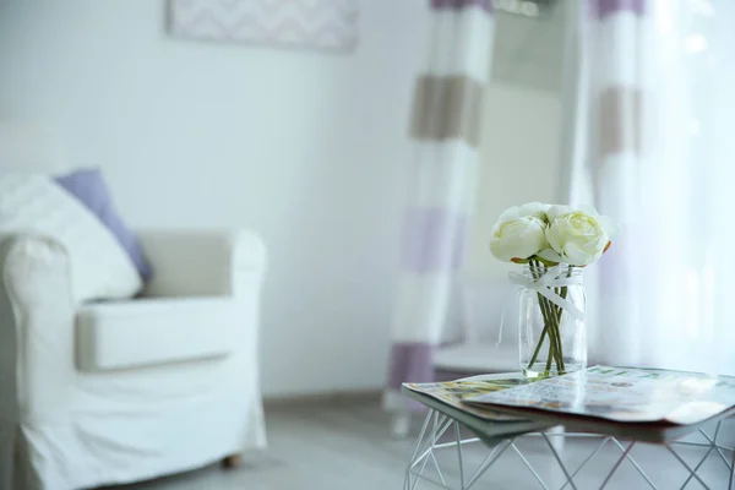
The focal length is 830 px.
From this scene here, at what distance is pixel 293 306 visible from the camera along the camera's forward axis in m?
3.06

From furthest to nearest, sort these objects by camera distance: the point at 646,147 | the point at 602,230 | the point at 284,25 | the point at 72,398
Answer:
the point at 284,25 > the point at 646,147 > the point at 72,398 > the point at 602,230

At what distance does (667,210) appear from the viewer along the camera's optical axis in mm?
2416

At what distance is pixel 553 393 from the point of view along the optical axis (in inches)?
42.1

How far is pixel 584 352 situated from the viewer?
1253 millimetres

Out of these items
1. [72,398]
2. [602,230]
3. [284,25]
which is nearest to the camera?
[602,230]

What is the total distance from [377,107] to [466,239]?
0.76 metres

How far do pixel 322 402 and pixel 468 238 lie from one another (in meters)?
0.82

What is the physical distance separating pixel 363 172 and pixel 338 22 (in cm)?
56

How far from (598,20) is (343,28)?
984 millimetres

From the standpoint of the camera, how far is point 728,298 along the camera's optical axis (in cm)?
229

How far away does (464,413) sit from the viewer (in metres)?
1.04

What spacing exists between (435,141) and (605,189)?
546 mm

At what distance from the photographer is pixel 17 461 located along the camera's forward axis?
5.93 feet

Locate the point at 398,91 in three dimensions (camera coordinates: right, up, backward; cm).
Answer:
(12, 59, -321)

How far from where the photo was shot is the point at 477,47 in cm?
262

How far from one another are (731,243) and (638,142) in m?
0.38

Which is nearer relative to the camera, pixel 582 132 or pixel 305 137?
pixel 582 132

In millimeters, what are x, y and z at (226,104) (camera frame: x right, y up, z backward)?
(-497, 493, -2936)

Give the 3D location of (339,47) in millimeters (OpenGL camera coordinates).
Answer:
(-101, 728, -3074)

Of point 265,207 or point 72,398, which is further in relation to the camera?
point 265,207

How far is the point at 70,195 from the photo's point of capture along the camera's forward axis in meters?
2.24

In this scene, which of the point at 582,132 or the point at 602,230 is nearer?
the point at 602,230
